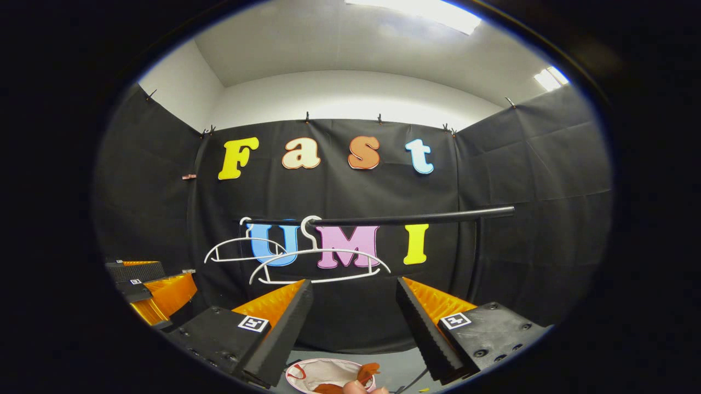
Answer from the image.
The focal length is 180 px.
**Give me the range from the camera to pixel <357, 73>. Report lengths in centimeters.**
About 155.8 centimeters

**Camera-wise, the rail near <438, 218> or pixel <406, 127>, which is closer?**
The rail near <438, 218>

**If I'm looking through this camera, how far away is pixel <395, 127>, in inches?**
About 44.7 inches

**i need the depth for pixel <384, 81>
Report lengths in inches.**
About 61.7 inches

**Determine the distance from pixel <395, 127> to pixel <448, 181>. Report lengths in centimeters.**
About 58.0 centimeters

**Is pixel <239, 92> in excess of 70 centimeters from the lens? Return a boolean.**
True

